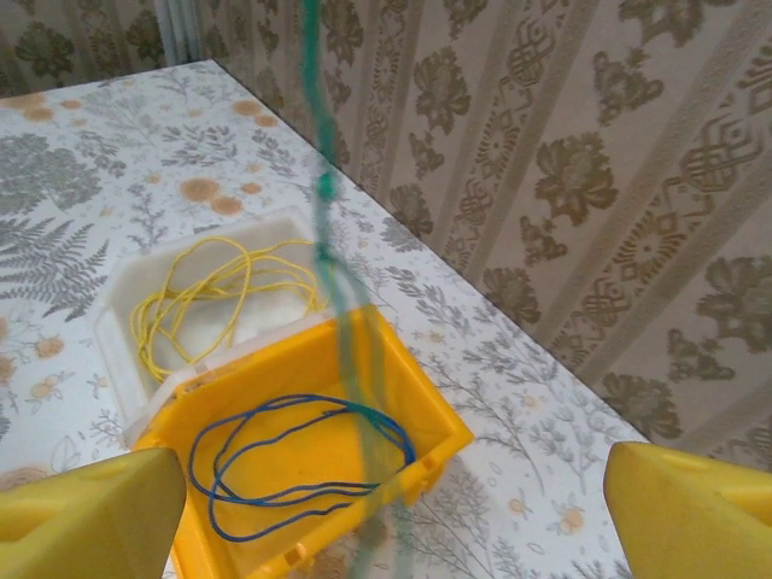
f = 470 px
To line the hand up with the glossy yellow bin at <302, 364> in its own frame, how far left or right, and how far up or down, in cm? Move 6.0 cm left and 11.5 cm down.
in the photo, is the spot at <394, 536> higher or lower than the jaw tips In the photo, the spot at <394, 536> appears lower than the jaw tips.
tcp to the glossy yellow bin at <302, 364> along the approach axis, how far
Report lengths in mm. About 207 mm.
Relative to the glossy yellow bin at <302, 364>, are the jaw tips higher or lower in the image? In the image, the jaw tips appear lower than the glossy yellow bin at <302, 364>.
